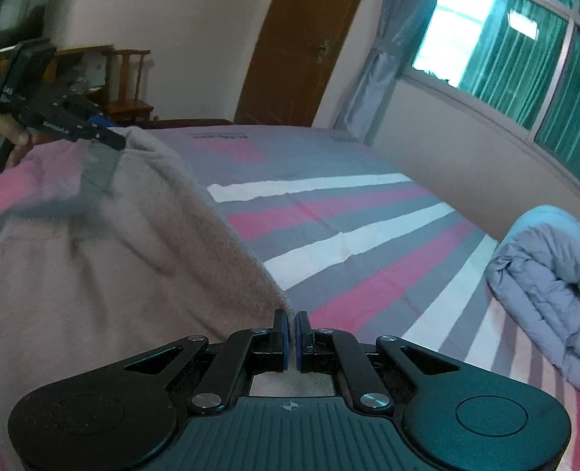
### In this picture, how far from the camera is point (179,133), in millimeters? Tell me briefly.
The distance from the camera to point (179,133) is 633 millimeters.

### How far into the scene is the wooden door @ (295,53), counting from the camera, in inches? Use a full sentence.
Looking through the camera, the wooden door @ (295,53) is about 67.6 inches away.

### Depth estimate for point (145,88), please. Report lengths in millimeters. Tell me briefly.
Measured from the camera, point (145,88) is 1678 millimeters away.

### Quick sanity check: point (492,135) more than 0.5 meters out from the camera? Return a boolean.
True

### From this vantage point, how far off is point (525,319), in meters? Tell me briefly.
From the lens, point (525,319) is about 0.443 meters away.

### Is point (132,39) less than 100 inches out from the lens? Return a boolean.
True

